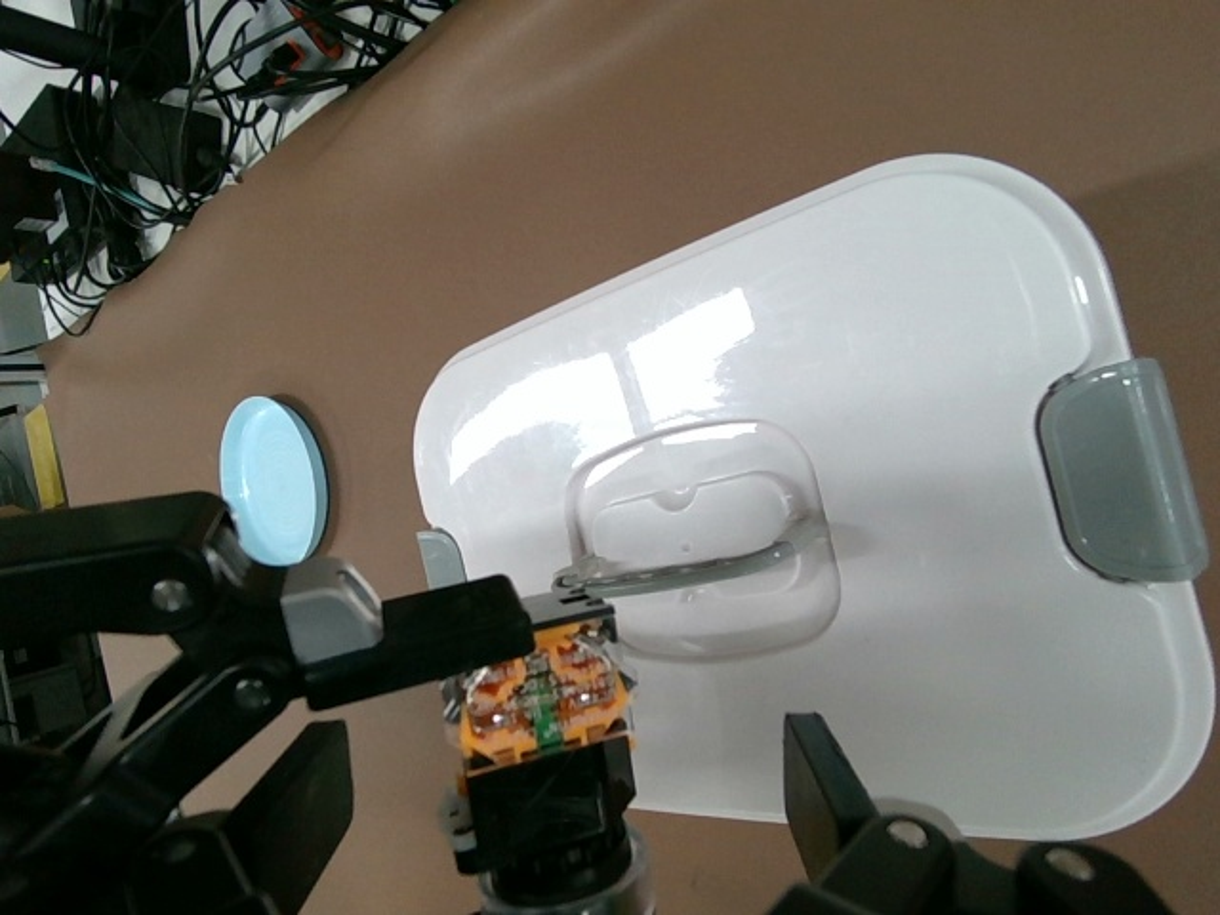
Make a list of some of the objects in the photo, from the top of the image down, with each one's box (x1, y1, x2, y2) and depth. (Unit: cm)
1. white plastic lid: [416, 156, 1214, 839], 27.8 cm
2. light blue round lid: [219, 396, 328, 566], 75.8 cm

